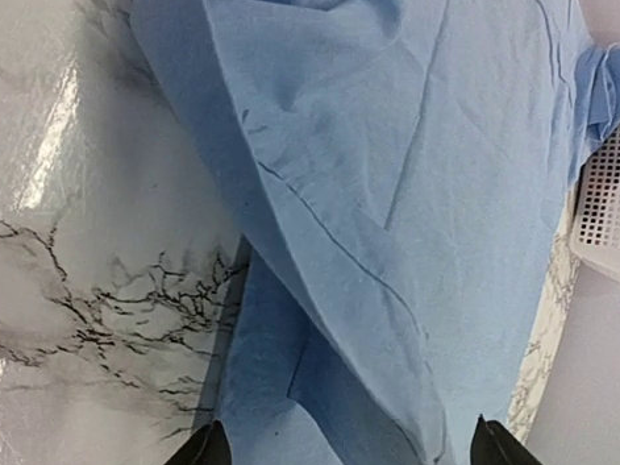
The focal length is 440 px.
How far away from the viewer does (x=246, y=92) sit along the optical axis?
0.15 m

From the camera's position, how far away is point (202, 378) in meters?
0.17

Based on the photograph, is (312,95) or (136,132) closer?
(136,132)

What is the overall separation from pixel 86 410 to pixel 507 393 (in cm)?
49.5

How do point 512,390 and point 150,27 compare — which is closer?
point 150,27

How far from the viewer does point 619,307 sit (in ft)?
2.25

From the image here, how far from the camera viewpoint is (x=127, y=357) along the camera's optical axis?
149 millimetres

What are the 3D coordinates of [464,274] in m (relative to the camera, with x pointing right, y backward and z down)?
(0.116, -0.321, 0.032)

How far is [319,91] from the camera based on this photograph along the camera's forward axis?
0.18 meters

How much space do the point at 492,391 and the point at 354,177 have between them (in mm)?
360

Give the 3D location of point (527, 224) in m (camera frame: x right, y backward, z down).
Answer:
(0.217, -0.408, -0.007)

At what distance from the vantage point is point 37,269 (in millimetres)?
122

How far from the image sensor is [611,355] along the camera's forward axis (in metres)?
0.67

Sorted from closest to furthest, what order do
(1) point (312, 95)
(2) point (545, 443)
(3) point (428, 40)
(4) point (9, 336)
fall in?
1. (4) point (9, 336)
2. (1) point (312, 95)
3. (3) point (428, 40)
4. (2) point (545, 443)

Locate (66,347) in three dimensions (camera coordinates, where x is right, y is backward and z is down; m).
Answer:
(-0.083, -0.132, 0.039)

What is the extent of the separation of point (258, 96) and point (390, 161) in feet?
0.31

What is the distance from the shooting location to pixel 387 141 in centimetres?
22.4

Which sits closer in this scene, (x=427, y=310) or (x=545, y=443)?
(x=427, y=310)

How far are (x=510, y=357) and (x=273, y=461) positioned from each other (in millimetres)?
350

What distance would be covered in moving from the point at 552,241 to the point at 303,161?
1.414 ft

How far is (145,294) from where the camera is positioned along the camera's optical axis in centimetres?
15.1

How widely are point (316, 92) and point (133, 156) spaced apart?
0.08 m

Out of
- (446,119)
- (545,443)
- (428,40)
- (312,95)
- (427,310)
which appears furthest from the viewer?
(545,443)
